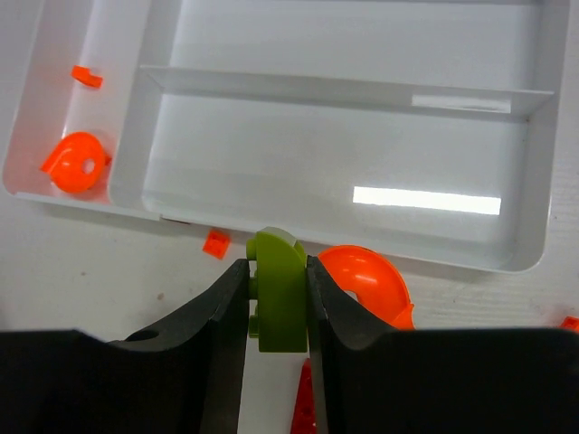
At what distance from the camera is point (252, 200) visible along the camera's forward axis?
10.00 inches

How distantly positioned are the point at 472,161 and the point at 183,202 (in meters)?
0.201

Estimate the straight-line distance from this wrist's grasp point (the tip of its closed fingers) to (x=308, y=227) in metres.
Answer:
0.098

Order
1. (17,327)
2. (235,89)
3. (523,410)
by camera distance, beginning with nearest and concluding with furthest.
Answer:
(523,410) < (235,89) < (17,327)

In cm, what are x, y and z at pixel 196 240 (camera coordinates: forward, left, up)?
(26.1, 6.9, -1.6)

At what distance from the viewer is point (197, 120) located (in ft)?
0.881

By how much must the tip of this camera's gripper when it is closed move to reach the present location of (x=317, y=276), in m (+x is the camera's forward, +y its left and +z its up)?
(-0.030, -0.014, 0.000)

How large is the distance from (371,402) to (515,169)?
228 millimetres

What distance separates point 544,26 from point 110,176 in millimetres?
291

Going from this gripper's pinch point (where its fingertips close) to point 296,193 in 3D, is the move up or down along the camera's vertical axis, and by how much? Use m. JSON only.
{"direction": "up", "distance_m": 0.038}

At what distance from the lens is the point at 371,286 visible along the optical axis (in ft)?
0.536

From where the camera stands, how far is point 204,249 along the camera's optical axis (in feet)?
0.843

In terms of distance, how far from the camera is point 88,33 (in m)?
0.300

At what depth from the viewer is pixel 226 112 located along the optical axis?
0.868 feet

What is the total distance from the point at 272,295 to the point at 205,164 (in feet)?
0.518

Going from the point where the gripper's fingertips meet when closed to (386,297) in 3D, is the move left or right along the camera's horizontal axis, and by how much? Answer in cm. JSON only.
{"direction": "right", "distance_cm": 4.8}

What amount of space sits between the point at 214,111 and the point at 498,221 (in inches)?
8.19

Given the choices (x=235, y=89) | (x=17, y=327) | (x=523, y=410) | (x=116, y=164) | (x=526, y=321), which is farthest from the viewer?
(x=17, y=327)

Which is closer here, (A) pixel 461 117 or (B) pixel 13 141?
(A) pixel 461 117

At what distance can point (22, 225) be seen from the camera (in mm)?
295

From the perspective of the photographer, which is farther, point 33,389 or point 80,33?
point 80,33

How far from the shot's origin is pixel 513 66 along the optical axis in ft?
0.748

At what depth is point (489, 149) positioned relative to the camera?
22.6cm

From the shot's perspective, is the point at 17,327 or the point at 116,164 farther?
the point at 17,327

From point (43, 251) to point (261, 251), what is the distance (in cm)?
24.4

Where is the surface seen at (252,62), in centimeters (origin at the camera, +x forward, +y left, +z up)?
(26.5, 2.9, 11.7)

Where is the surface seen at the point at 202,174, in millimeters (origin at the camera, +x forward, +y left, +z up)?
(263, 66, 33)
